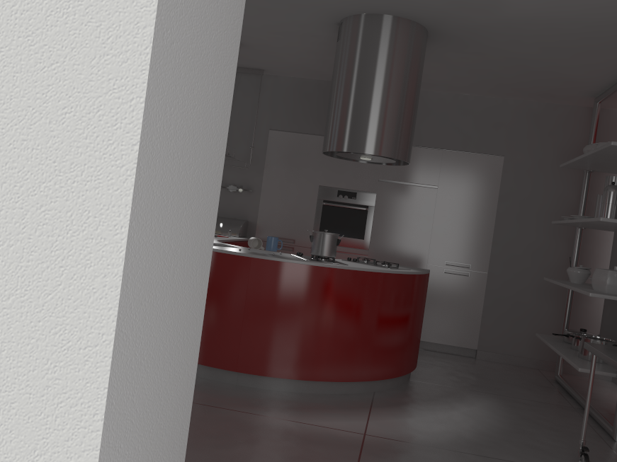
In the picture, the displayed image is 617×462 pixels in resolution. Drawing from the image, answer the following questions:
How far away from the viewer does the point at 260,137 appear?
659 centimetres

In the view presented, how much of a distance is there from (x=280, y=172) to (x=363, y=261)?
6.72ft

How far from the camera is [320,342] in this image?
4175mm

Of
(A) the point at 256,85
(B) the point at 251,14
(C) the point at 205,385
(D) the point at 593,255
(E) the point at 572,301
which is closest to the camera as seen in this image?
(C) the point at 205,385

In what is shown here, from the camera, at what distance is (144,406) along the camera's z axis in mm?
783

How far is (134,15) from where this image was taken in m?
0.67

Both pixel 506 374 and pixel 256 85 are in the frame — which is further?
pixel 256 85

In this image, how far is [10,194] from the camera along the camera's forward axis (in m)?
0.69

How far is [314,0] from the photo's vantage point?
416 centimetres

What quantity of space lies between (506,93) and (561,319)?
7.41 ft

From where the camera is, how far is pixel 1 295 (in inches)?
27.3

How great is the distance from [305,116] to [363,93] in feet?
7.54

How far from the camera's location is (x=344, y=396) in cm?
425

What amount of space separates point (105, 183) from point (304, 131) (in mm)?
5926

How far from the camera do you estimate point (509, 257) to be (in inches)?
243

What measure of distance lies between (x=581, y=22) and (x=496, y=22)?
1.69ft

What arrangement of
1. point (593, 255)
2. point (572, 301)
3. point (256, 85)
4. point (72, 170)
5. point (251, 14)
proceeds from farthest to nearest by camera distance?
point (256, 85)
point (593, 255)
point (572, 301)
point (251, 14)
point (72, 170)

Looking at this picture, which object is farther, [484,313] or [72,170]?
[484,313]

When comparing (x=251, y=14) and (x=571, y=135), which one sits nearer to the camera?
(x=251, y=14)

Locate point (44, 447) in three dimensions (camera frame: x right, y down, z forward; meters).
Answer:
(-0.29, 0.24, 0.69)

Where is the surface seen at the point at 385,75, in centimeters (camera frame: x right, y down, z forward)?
(52, -105, 425)

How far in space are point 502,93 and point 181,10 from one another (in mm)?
5718

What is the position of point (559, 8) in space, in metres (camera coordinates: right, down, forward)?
(1.49, -1.32, 3.71)
